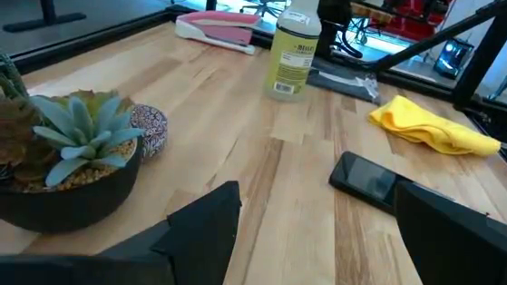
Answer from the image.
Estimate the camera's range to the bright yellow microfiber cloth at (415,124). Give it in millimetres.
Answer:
I'd say 535 mm.
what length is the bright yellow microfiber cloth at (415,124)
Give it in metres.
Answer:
About 0.211 m, I think.
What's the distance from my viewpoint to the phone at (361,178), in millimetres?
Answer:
Close to 387 mm.
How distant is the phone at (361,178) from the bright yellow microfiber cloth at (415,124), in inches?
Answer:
About 8.5 in apart.
